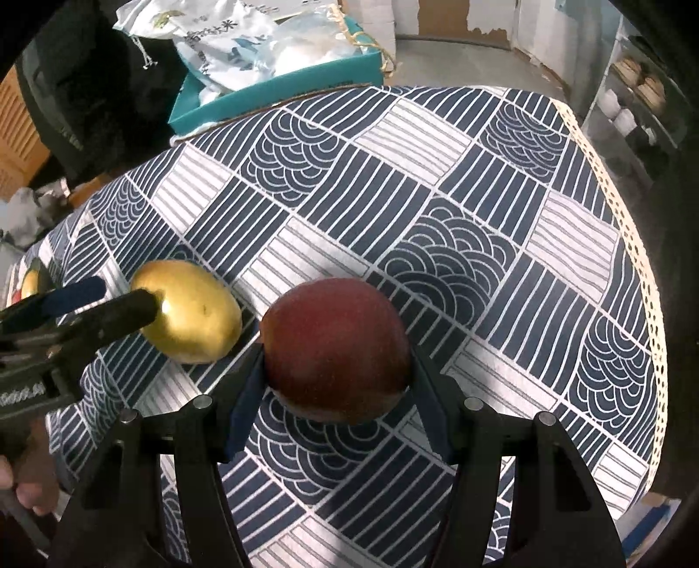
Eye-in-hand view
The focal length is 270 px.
Operator: how far away is pixel 463,497 from the camera in this shot
Answer in m.
Robot: 0.04 m
Operator: How far away from the viewer does pixel 264,108 sit in m?
Robot: 0.33 m
Operator: How far is pixel 425,360 from where the picture was taken in m?
Robot: 0.10 m
Operator: In terms of depth, which comes first from the camera: pixel 342,180 or pixel 181,311?
Robot: pixel 181,311
Operator: What distance separates pixel 463,497 from pixel 342,180 in m?
Robot: 0.20 m
